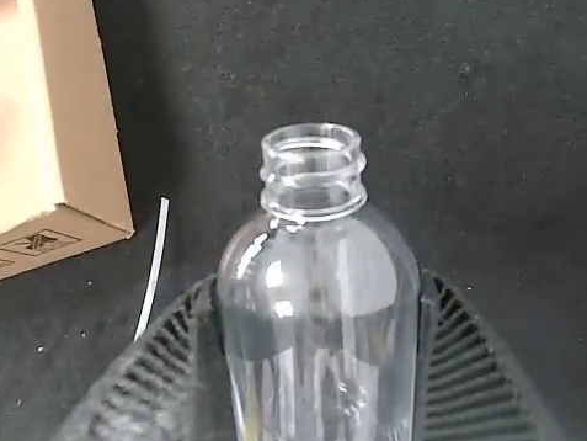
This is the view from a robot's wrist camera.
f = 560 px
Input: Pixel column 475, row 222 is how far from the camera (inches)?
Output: 8.3
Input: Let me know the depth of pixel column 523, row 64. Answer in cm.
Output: 22.1
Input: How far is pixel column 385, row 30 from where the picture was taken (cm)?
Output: 23.9
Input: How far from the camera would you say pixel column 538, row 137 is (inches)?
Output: 8.4
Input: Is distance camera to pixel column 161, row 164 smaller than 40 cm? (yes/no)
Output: yes
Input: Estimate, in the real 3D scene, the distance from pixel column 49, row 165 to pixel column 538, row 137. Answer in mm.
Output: 179
